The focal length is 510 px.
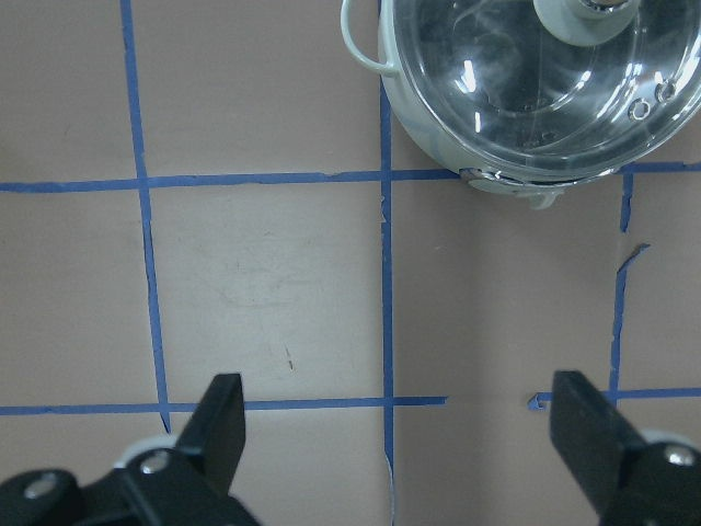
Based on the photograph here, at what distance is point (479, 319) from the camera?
0.527 meters

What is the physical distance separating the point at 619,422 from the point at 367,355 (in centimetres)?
42.6

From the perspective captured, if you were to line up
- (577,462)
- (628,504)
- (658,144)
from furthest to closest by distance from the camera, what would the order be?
(658,144) > (577,462) > (628,504)

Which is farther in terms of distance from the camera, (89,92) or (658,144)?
(89,92)

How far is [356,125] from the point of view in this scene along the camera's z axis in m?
0.493

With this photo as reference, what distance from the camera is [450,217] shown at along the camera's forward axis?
20.03 inches

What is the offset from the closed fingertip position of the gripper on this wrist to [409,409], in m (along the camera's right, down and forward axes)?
(0.041, 0.119, 0.385)

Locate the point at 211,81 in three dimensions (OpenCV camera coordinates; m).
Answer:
(-0.140, -0.170, 0.484)

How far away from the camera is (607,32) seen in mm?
317

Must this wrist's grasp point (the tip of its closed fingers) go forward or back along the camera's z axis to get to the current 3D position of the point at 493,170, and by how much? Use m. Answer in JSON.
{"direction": "forward", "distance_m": 0.218}

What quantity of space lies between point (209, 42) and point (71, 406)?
39.9cm

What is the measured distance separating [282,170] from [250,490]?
34.7cm

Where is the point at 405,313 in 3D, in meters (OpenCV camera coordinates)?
(0.047, 0.054, 0.525)

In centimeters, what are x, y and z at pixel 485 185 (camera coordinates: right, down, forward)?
(10.3, -6.2, 42.0)

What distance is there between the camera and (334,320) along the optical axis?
1.728 ft

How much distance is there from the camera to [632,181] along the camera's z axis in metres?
0.503

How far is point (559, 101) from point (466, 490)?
41.1 cm

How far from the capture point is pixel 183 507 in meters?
0.082

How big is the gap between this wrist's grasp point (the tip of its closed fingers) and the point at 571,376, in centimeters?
5.1

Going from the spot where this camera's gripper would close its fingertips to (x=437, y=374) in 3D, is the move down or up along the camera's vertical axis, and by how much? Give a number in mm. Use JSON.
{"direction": "down", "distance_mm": 80}

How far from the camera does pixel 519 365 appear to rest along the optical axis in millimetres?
536

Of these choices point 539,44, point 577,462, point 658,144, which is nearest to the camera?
point 577,462

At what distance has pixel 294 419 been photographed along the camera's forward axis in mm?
545

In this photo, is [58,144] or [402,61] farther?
[58,144]

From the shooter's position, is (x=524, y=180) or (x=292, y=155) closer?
(x=524, y=180)

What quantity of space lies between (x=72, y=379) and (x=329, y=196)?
33.1 cm

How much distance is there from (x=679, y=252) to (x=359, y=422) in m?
0.371
